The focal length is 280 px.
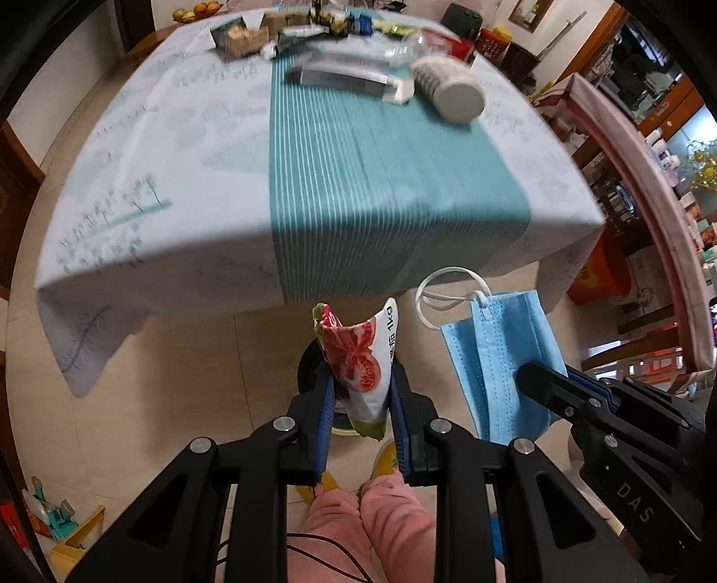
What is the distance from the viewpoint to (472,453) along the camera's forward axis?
60 mm

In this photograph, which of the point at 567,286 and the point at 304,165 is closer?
the point at 304,165

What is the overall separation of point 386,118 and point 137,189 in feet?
0.73

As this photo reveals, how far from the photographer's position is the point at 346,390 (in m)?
0.11

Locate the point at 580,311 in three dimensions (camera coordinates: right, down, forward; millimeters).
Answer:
(1100, 37, 1035)

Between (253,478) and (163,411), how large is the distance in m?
0.86

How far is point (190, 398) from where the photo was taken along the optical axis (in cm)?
67.4

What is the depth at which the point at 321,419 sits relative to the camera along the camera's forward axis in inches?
3.18

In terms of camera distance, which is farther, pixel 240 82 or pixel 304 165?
pixel 240 82

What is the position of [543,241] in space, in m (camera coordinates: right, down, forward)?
(0.216, -0.073, 0.264)

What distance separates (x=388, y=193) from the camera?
18.2 centimetres

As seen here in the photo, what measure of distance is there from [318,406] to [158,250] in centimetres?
15.3

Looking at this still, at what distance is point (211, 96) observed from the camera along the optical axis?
7.56 inches

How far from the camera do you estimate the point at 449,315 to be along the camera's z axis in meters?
0.89

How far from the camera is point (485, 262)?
287 mm

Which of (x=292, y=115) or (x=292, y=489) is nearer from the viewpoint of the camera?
(x=292, y=115)

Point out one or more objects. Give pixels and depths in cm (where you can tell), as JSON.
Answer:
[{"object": "bin", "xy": [309, 366]}, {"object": "white tomato-print wrapper", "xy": [365, 359], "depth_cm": 10.1}]

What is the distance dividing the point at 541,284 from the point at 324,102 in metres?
0.43
